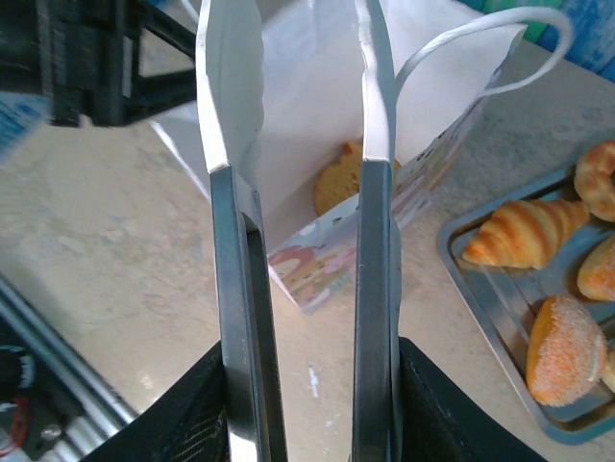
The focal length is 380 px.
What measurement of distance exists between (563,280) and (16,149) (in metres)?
0.752

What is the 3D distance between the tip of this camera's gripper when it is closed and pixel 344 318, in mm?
352

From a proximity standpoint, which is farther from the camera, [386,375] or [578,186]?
[578,186]

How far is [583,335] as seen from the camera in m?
0.366

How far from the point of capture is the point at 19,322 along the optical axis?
466 millimetres

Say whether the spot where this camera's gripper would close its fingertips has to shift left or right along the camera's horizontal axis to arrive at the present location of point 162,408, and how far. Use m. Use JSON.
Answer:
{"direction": "left", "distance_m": 0.025}

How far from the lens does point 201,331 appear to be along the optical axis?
1.462 feet

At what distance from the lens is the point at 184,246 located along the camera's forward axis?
0.479 meters

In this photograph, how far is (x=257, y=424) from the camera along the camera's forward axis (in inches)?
3.00

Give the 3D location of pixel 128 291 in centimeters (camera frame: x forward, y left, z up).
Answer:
(46.7, 22.3, -7.7)

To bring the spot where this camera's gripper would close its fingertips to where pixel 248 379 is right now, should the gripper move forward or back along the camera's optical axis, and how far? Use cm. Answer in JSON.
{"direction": "back", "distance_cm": 1.7}

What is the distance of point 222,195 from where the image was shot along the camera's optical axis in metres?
0.092

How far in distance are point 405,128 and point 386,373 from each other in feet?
1.061

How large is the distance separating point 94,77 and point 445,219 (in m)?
0.402

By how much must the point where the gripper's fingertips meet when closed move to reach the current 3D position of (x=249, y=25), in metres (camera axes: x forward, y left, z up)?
(0.028, 0.021, 0.100)

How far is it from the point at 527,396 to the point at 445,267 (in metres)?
0.158

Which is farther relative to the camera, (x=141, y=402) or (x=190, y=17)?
(x=190, y=17)

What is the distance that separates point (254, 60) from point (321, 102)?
0.222m

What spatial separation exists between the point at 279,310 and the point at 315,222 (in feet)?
0.900

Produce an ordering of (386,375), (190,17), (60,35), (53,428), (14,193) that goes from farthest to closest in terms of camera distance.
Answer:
(190,17)
(14,193)
(53,428)
(60,35)
(386,375)

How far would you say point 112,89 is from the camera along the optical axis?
0.180 m

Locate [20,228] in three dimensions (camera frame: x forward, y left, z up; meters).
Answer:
(0.505, 0.389, 0.000)

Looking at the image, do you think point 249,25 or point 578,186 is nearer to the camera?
point 249,25

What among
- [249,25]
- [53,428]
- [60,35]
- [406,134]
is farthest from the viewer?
[53,428]

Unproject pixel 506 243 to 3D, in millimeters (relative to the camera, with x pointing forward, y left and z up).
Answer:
(413, -220, -16)

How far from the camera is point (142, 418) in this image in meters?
0.059

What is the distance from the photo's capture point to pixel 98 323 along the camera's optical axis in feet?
1.499
